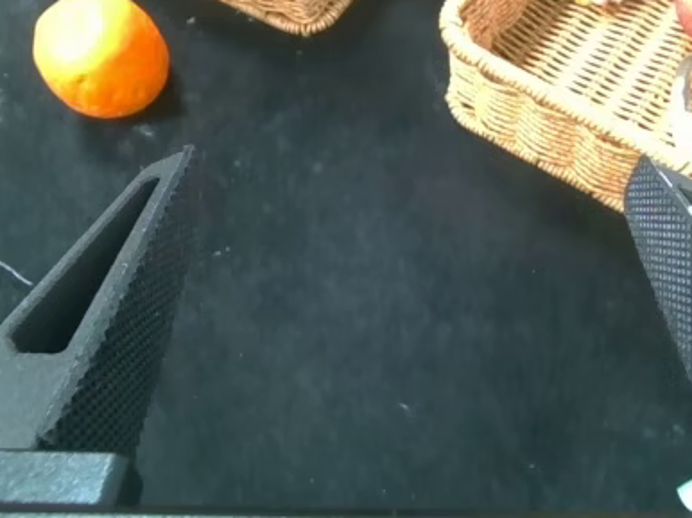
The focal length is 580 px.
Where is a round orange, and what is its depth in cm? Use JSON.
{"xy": [97, 42], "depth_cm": 32.3}
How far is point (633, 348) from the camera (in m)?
0.27
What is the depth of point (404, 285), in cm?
30.1
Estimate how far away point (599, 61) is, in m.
0.33
